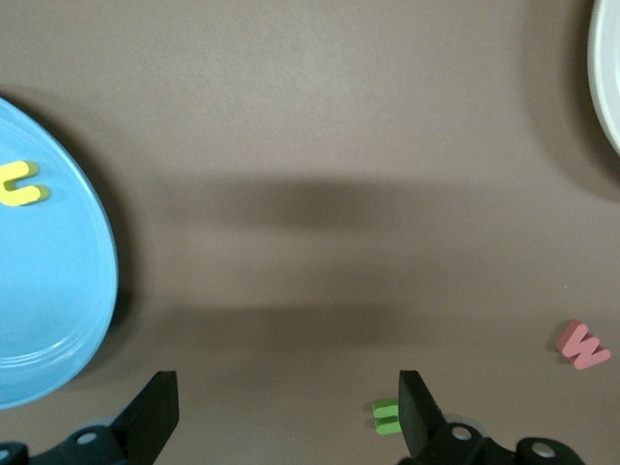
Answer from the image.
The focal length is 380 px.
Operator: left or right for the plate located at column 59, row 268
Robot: Left
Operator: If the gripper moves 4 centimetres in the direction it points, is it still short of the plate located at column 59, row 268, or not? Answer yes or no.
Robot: Yes
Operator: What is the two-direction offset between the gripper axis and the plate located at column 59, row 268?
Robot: 14.6 centimetres to the left and 3.7 centimetres up
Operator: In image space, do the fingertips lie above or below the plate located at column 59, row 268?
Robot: Below
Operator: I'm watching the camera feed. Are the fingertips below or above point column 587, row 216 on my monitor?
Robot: Below
